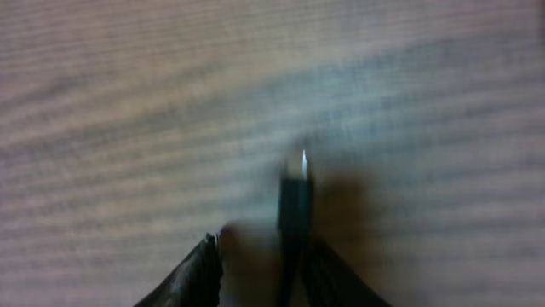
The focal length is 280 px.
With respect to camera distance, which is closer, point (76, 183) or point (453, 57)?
point (453, 57)

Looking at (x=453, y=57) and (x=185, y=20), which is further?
(x=185, y=20)

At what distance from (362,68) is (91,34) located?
121 mm

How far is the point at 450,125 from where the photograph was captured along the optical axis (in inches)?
3.73

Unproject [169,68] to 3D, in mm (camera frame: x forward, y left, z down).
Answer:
(117, 42, -35)

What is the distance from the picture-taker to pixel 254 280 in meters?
0.101

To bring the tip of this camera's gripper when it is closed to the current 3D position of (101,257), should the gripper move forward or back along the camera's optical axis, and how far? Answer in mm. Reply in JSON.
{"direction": "forward", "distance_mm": 19}

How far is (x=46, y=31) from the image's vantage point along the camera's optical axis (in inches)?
5.16

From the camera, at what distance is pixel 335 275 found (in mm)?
68

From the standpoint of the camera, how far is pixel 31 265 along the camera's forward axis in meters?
0.119

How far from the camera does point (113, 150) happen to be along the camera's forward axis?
0.118 m

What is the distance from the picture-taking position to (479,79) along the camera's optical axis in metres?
0.094

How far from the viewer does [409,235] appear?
94mm

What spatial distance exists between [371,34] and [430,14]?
0.071 feet

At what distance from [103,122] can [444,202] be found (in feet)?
0.452

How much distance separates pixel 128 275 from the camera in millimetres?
111

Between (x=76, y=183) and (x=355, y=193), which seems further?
(x=76, y=183)

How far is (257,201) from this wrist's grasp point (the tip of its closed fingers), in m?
0.019

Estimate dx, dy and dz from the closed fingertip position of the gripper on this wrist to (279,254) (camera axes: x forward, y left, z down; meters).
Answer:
(0.006, -0.004, 0.002)

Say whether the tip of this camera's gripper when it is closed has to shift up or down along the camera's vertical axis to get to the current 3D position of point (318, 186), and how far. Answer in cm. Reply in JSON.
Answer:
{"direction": "up", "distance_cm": 2.2}

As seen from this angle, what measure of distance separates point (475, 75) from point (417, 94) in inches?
0.78

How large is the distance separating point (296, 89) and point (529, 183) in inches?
3.26

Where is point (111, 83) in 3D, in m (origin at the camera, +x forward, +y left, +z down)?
(0.121, 0.070, -0.030)

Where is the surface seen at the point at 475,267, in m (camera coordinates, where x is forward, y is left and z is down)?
(0.089, -0.067, 0.037)

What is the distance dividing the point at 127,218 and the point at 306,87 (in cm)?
9.0
